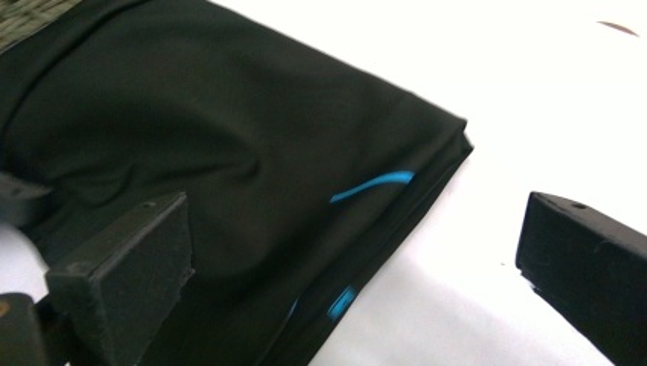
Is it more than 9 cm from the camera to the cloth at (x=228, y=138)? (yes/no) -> yes
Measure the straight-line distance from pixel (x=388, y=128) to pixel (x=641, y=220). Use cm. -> 11.8
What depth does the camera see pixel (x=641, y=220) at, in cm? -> 14.6
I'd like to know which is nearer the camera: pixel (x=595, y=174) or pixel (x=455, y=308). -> pixel (x=455, y=308)
